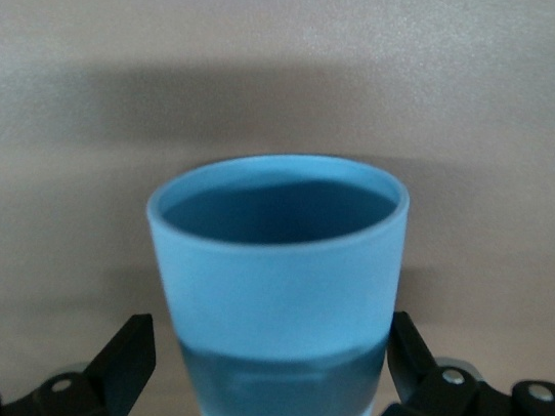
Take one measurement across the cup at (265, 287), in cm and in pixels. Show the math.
Real size ~ 6.9 cm
Edges: (163, 287), (396, 287)
Size in pixels = 396 - 163 = 233 px
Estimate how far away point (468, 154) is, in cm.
14.6
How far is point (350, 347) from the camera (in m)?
0.111
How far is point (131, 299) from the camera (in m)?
0.166
